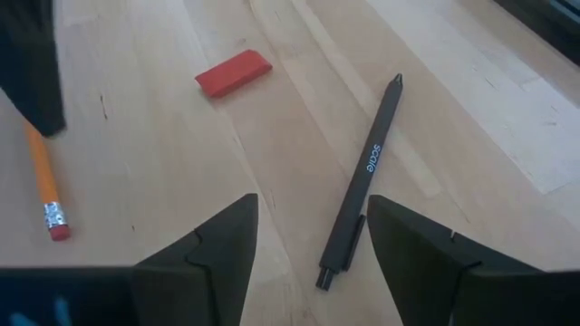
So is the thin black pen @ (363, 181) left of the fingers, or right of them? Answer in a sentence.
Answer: With respect to the fingers, the thin black pen @ (363, 181) is located on the right.
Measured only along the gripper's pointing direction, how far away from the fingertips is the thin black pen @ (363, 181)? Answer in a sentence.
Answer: In the pointing direction, the distance still to close between the jaws and the thin black pen @ (363, 181) is 4.8 centimeters.
